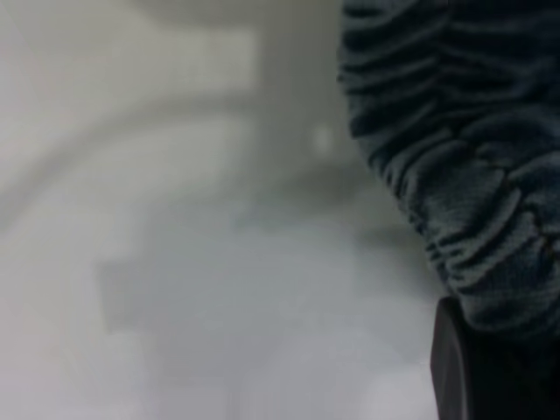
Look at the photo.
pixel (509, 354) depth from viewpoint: 4 inches
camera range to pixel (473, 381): 4 inches
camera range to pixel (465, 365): 4 inches
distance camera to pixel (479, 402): 3 inches
